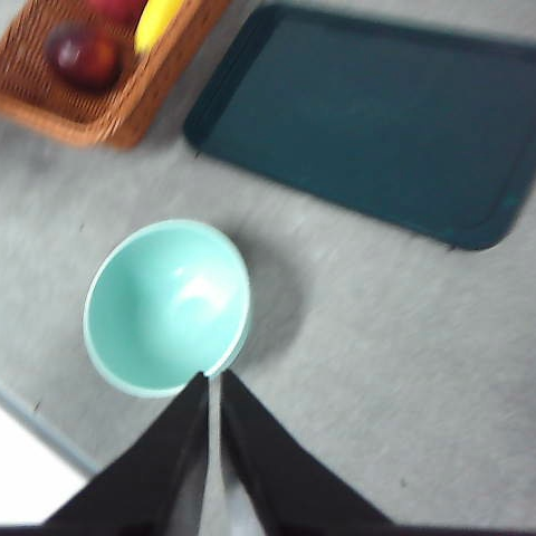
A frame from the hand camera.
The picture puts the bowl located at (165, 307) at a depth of 0.390 metres.
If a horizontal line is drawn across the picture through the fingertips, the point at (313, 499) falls below it.
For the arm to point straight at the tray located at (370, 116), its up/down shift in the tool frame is 0.039 metres up.
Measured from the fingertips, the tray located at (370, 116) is 0.321 metres away.
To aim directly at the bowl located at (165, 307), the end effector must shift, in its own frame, down.
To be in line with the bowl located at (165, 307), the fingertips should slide 0.036 metres left.
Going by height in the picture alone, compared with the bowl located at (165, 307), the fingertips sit lower.
